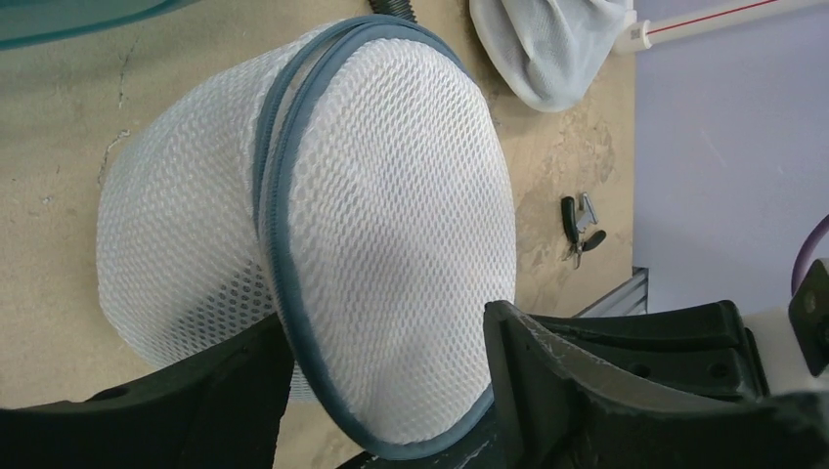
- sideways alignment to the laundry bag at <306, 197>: Left by 2 cm
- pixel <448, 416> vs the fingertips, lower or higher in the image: Lower
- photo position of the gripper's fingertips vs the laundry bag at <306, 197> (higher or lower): Lower
